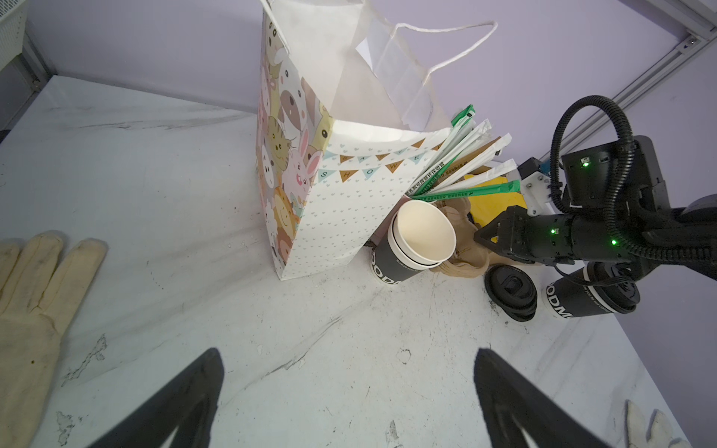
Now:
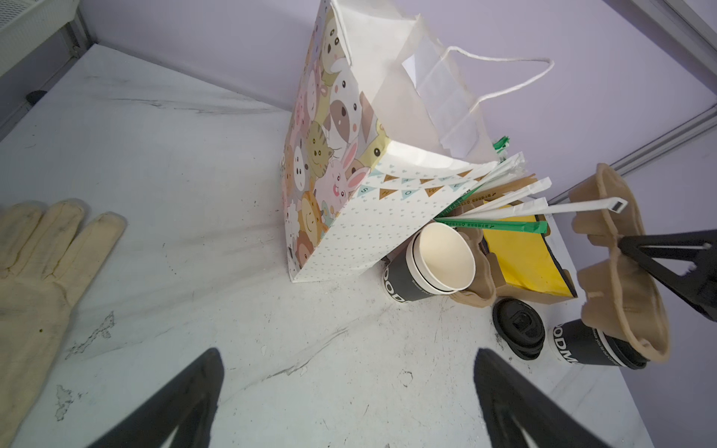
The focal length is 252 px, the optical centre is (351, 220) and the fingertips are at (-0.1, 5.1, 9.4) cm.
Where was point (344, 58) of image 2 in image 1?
[283, 48]
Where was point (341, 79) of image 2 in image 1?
[284, 69]
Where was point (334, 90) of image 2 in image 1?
[280, 82]
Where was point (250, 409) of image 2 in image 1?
[252, 407]
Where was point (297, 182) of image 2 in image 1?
[268, 179]
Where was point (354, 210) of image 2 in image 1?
[321, 197]
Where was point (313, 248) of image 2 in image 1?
[292, 241]
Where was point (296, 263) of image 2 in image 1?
[280, 260]
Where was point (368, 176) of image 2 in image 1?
[323, 159]
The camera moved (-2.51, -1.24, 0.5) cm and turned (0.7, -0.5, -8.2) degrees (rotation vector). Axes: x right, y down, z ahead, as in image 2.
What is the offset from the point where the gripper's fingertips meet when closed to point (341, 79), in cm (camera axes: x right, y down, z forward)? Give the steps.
Match in image 1: (284, 69)
Lens distortion: small
With the camera's turn undone = (284, 69) rotated by (-0.7, 0.5, 8.2) degrees = (309, 66)
Parallax in x = 309 − 341 = -32 px
Pixels from centre = 309 − 351 = -42 px
Depth = (focal length × move right − pixels from centre × move ahead) ÷ parallax = (252 × (-2.51) − (-42) × 0.5) ÷ (-32) = (-632.52 − (-21)) ÷ (-32) = -611.52 ÷ (-32) = 19.1 cm
Right of the camera ≈ -0.8 cm
Down from the camera ≈ -10.0 cm
From the fingertips = (right, down, depth) − fingertips = (-0.8, -10.0, 19.1) − (-0.1, 5.1, 9.4) = (-0.7, -15.1, 9.7) cm
Between the fingers? no
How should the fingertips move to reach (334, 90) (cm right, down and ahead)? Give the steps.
Match in image 1: (280, 82)
Lens distortion: small
With the camera's turn undone = (280, 82) rotated by (-0.7, 0.5, 8.2) degrees = (303, 78)
Parallax in x = 303 − 334 = -31 px
Pixels from centre = 303 − 351 = -48 px
Depth = (focal length × move right − pixels from centre × move ahead) ÷ parallax = (252 × (-2.51) − (-48) × 0.5) ÷ (-31) = (-632.52 − (-24)) ÷ (-31) = -608.52 ÷ (-31) = 19.6 cm
Right of the camera ≈ -1.4 cm
Down from the camera ≈ -9.5 cm
From the fingertips = (right, down, depth) − fingertips = (-1.4, -9.5, 19.6) − (-0.1, 5.1, 9.4) = (-1.3, -14.6, 10.2) cm
Between the fingers? no
